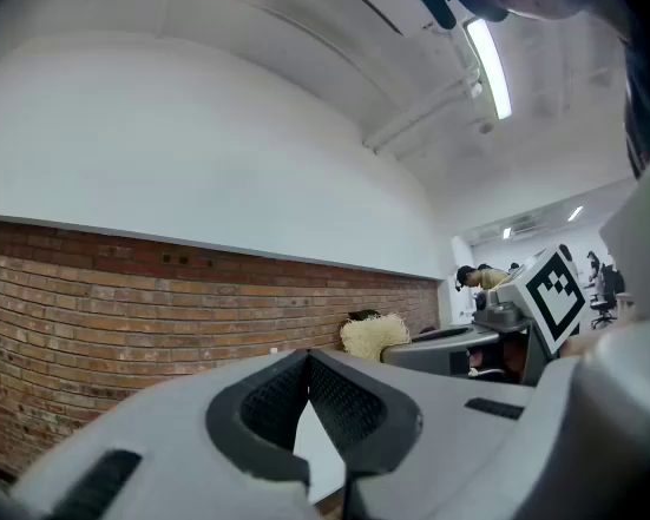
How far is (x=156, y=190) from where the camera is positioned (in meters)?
0.494

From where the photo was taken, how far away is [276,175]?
35.59 inches

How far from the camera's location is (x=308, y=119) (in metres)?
1.245

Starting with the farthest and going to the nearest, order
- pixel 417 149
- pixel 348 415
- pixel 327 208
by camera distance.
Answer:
pixel 417 149 > pixel 327 208 > pixel 348 415

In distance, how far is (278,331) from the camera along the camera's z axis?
0.866 m

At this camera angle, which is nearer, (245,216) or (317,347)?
(245,216)

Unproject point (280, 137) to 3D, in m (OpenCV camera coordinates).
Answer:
(-0.271, -0.791, 0.990)

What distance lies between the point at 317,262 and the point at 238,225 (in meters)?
0.484

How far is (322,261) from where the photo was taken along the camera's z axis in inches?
39.64

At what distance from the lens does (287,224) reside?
2.890ft

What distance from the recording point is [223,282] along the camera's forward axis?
73.9cm

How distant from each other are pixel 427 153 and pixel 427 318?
2.372m

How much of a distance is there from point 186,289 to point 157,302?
13.7 centimetres

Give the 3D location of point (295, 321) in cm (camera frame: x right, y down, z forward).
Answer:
(-15.9, 34.0, 94.2)

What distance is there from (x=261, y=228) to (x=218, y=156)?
42.3cm

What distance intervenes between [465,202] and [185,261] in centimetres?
370.3

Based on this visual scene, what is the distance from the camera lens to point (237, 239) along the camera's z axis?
0.692 meters

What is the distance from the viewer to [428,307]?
91.68 inches

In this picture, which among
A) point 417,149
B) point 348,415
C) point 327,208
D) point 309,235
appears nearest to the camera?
point 348,415

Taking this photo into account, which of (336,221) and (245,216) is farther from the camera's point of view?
(336,221)

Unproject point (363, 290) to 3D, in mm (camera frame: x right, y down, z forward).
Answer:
(311, 243, 1402)

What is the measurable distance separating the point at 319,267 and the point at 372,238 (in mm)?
513

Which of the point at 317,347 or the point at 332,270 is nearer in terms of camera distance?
the point at 317,347
